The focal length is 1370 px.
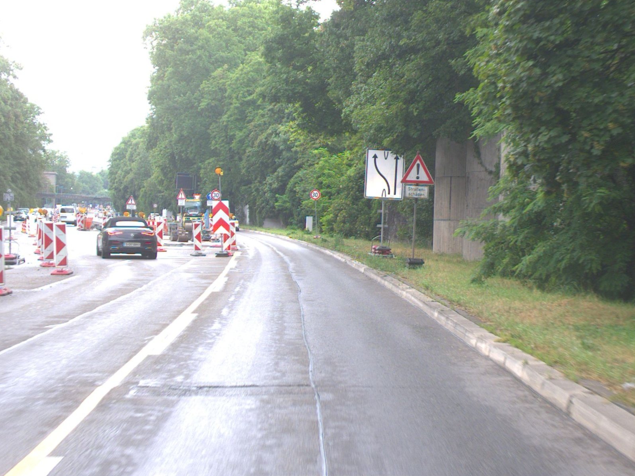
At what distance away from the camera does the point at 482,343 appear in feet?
51.7

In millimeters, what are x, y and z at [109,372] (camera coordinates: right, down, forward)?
(-1932, 1238, 12713)

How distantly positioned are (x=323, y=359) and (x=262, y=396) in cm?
302

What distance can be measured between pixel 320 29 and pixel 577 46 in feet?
165

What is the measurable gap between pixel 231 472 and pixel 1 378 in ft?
16.4

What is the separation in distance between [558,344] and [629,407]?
3.82 meters

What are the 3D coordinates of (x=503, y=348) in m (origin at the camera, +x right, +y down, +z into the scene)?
(1.94, 1.14, 14.19)

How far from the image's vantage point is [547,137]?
1831 centimetres

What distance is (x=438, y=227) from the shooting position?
53.3 m

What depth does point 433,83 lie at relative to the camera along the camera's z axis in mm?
47155

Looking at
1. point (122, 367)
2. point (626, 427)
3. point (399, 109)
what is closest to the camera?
point (626, 427)

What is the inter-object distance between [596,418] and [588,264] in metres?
14.0

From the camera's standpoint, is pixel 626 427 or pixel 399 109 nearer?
pixel 626 427

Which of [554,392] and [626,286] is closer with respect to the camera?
[554,392]

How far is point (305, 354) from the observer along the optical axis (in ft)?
47.7

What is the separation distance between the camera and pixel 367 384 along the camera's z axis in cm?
1212

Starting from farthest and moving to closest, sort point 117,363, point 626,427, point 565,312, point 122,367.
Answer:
point 565,312 → point 117,363 → point 122,367 → point 626,427

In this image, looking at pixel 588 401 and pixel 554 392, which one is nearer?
pixel 588 401

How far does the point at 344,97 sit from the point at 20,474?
171 feet

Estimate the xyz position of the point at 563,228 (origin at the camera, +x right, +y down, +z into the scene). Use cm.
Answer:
(443, -18, 2456)

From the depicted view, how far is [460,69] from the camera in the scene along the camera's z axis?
4294cm

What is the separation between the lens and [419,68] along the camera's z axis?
40.9 m

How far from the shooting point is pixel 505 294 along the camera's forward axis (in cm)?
2230
